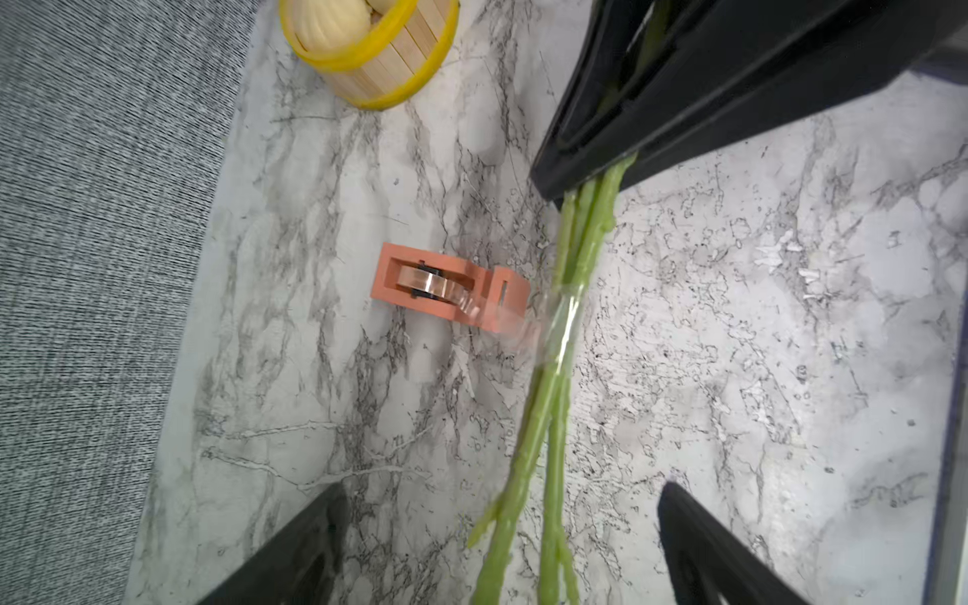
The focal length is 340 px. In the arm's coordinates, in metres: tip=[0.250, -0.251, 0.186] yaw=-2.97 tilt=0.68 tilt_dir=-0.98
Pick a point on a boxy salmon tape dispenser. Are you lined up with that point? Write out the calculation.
Boxy salmon tape dispenser: at (387, 280)
Going straight down, the gripper lands at: (567, 412)
Error right in the image ~ -0.128 m
Error up in the image ~ 0.094 m
Image right, in the arm's axes = (cos(yaw), sin(yaw)) = (cos(-2.97), sin(-2.97)) = (-0.985, -0.171)
Image up, in the arm's axes = (-sin(yaw), cos(yaw)) = (0.171, -0.985)
Move = error right * image right + error up * image up = -0.128 * (-0.985, -0.171) + 0.094 * (0.171, -0.985) = (0.142, -0.071) m
New position = tip + move = (0.250, -0.251) + (0.142, -0.071) = (0.392, -0.322) m
Length of the move = sqrt(0.142**2 + (-0.071)**2) = 0.159 m
Lined up (within 0.02 m)? 0.159 >= 0.02, so no
